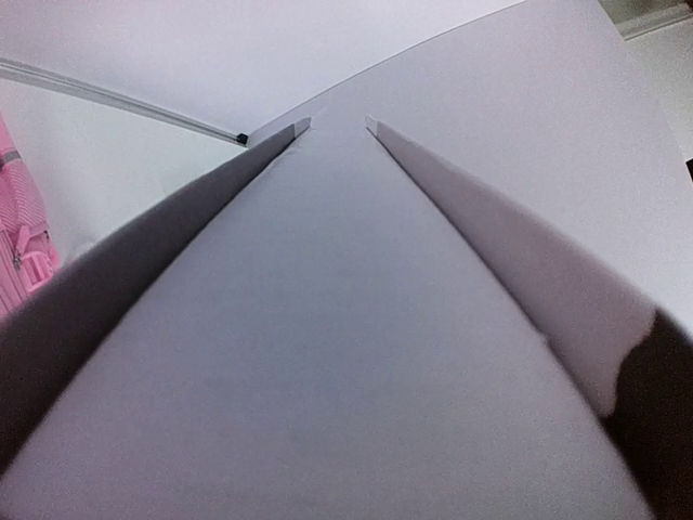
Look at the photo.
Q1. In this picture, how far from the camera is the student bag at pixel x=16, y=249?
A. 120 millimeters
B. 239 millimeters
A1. B. 239 millimeters

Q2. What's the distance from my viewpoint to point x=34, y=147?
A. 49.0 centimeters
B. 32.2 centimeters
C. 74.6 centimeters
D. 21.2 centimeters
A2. B. 32.2 centimeters

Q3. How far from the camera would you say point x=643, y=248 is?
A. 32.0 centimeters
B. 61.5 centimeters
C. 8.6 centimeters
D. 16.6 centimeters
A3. B. 61.5 centimeters

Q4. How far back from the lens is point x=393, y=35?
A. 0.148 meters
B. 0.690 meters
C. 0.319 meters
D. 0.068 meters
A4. B. 0.690 meters

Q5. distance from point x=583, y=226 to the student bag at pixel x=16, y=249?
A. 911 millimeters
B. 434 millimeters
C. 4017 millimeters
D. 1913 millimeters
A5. A. 911 millimeters

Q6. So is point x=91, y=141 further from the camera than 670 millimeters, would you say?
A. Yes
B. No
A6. B. No

